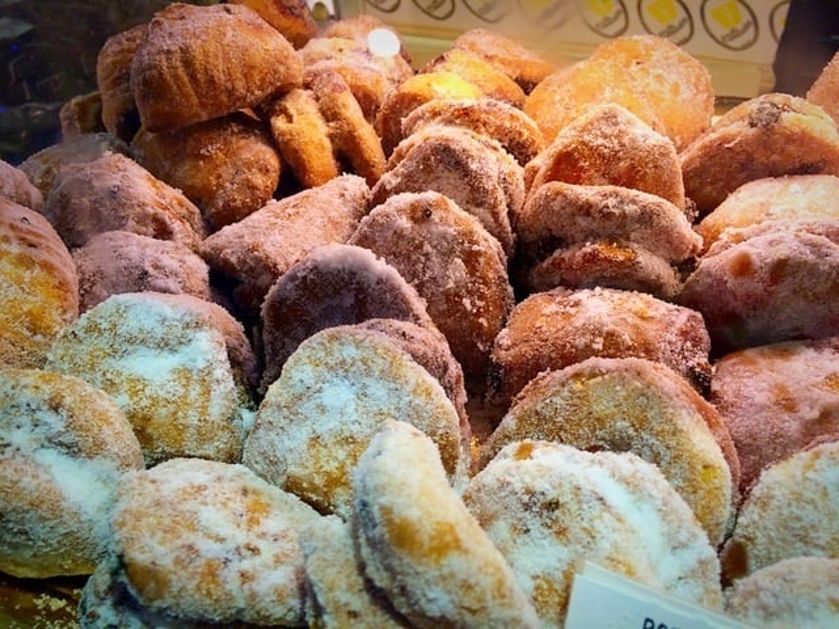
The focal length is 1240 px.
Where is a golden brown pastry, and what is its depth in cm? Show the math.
Location: (215, 165)
Edges: (131, 146), (278, 180)
Size in pixels = sqrt((278 - 131)**2 + (180 - 146)**2) = 151 px
Physical size ~ 7.8 cm
Depth = focal length * physical size / size in pixels = 1240 * 7.8 / 151 = 64.1 cm
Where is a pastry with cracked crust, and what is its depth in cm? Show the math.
Location: (632, 427)
Edges: (525, 388), (737, 467)
Size in pixels = sqrt((737 - 525)**2 + (467 - 388)**2) = 226 px
Physical size ~ 8.4 cm
Depth = focal length * physical size / size in pixels = 1240 * 8.4 / 226 = 46.1 cm
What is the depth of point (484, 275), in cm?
55.9
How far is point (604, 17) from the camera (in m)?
0.67
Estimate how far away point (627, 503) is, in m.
0.43
